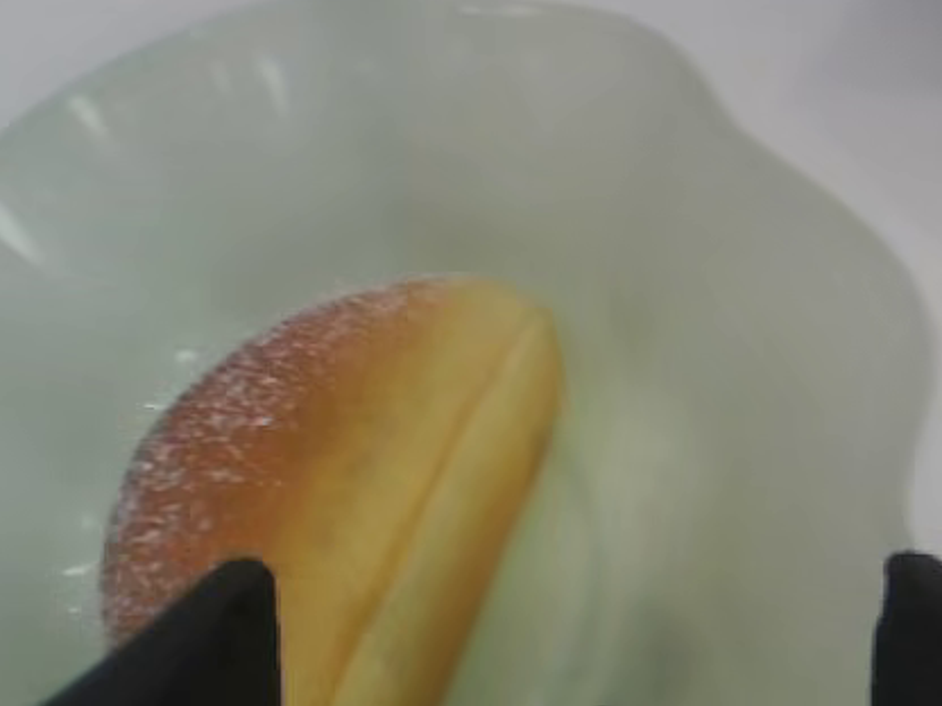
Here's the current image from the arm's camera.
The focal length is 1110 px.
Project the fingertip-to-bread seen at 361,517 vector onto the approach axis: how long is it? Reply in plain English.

Approximately 7cm.

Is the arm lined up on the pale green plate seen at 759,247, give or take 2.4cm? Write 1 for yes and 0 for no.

0

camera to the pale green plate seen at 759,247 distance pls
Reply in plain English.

I'd say 23cm.

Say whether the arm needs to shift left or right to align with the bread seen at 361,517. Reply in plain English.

Confirmed: left.

